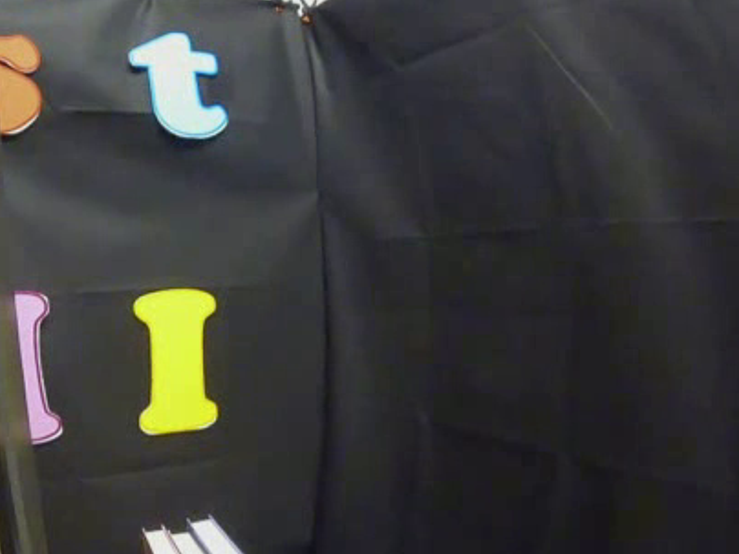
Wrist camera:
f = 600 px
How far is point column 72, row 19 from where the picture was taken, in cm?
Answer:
Point column 72, row 19 sits about 95.2 cm away.
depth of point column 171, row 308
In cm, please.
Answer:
101.0 cm.
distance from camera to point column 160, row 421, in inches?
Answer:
The depth is 38.7 in.
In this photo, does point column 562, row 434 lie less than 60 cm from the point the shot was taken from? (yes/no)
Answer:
no
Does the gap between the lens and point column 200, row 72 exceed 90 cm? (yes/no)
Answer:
yes
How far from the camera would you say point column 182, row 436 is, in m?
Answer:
1.007 m.
